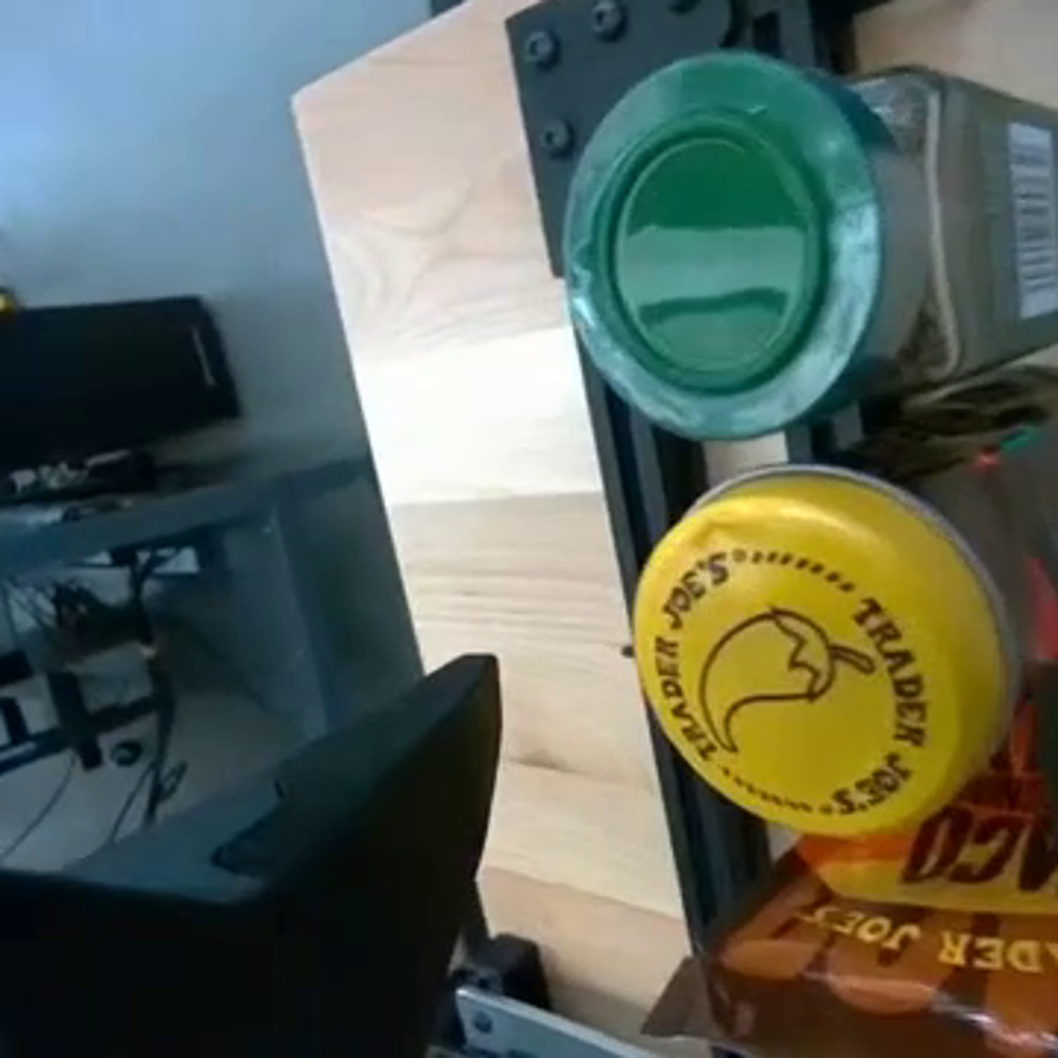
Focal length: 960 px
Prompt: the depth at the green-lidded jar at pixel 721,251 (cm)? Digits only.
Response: 10.9

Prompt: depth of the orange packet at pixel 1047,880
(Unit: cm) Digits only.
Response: 13.5

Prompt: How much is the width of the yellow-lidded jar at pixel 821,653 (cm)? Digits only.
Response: 4.6

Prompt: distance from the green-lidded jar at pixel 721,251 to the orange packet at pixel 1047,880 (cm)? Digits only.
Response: 9.9

